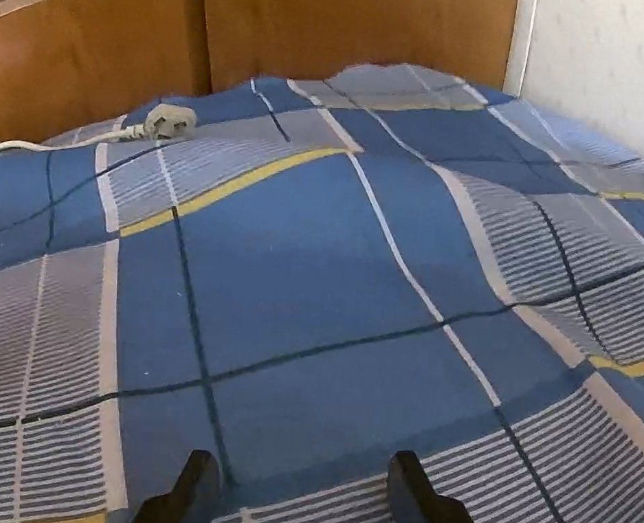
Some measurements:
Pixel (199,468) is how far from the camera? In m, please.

0.094

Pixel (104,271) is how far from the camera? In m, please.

0.188

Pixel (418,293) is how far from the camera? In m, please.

0.181

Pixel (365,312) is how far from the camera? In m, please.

0.171

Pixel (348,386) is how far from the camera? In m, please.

0.142

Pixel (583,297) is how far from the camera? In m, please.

0.176

